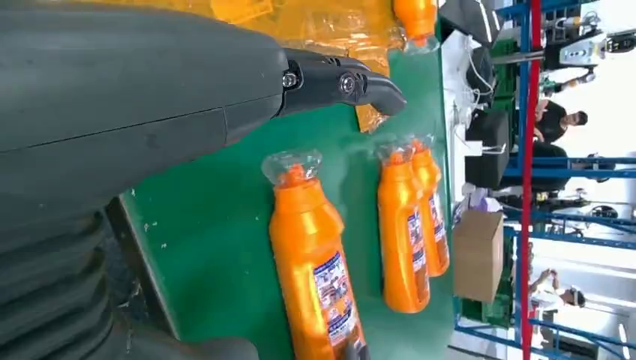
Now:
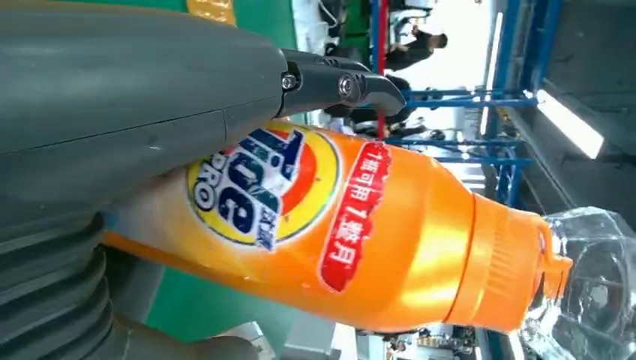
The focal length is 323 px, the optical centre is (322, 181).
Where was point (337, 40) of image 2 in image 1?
[483, 106]
